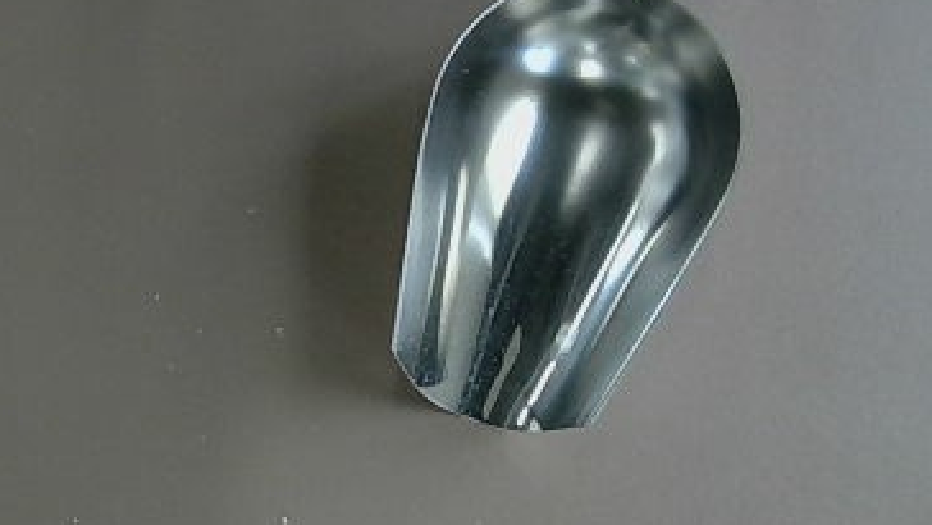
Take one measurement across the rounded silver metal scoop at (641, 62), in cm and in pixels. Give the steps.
Real size ≈ 8.1 cm
Opposite edges: (475, 21), (734, 85)
Size in the image = √((734 − 475)² + (85 − 21)²) = 267 px
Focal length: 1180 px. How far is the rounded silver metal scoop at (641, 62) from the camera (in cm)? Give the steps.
Depth = focal length × real size ÷ size in the image = 1180 × 8.1 ÷ 267 = 35.8 cm
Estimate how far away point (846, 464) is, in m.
0.39
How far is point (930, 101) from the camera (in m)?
0.40
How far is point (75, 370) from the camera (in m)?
0.40
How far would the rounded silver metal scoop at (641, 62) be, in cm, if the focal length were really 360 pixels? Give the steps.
Depth = focal length × real size ÷ size in the image = 360 × 8.1 ÷ 267 = 10.9 cm
